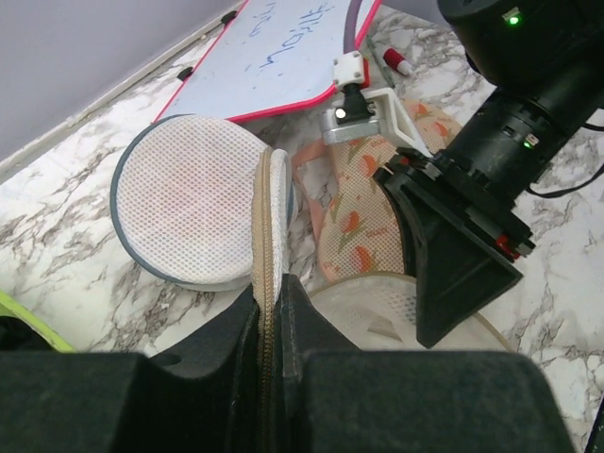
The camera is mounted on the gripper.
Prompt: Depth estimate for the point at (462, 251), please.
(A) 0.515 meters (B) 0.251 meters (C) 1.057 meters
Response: (B) 0.251 meters

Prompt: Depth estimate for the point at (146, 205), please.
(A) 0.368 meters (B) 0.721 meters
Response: (A) 0.368 meters

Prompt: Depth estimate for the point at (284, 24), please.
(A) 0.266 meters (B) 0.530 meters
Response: (B) 0.530 meters

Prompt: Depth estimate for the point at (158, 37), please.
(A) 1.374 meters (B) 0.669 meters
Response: (B) 0.669 meters

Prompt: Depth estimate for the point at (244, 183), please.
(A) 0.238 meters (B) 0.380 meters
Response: (B) 0.380 meters

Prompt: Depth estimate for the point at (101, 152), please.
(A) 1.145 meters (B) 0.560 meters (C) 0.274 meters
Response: (B) 0.560 meters

